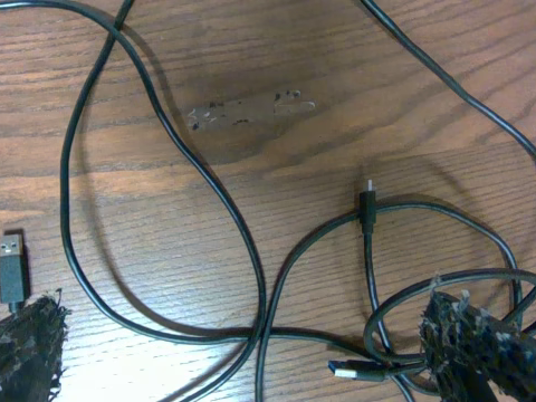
sideways move to the small plug at <12, 273>	left 0.131m
